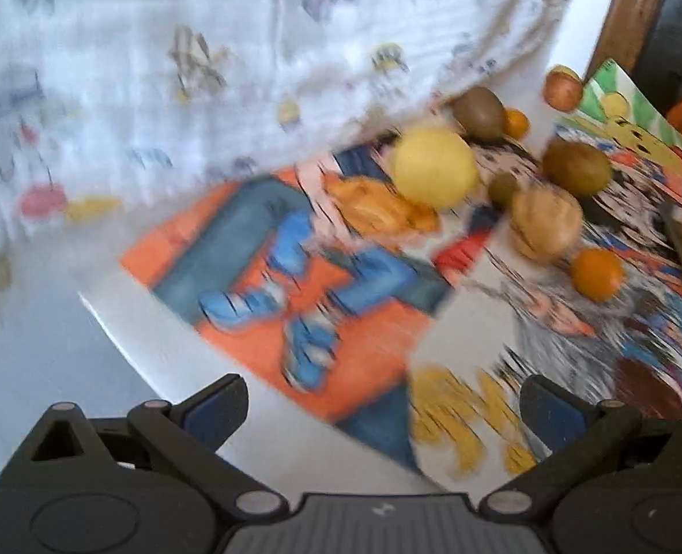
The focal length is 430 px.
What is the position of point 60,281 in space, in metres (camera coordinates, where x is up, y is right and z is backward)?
(-0.002, -0.113, -0.146)

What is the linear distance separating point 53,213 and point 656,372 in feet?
1.017

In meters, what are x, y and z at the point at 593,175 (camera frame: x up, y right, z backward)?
(0.086, 0.209, -0.307)

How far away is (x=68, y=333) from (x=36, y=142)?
7.5 cm

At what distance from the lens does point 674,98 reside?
638 mm

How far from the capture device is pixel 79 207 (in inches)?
6.45

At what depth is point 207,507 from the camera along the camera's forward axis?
57 mm

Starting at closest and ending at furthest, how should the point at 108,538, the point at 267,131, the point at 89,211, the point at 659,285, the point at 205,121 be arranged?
the point at 108,538, the point at 89,211, the point at 205,121, the point at 267,131, the point at 659,285

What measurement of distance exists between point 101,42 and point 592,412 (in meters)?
0.193

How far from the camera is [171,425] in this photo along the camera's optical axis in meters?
0.084

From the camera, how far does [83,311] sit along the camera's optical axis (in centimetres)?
14.4

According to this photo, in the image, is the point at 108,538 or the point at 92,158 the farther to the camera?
the point at 92,158

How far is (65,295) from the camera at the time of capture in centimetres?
14.4

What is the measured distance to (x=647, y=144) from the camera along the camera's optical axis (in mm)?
513

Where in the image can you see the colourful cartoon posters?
(323, 290)

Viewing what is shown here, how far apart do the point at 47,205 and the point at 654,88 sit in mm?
994

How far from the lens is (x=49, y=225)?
154mm

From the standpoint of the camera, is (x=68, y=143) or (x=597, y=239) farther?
(x=597, y=239)
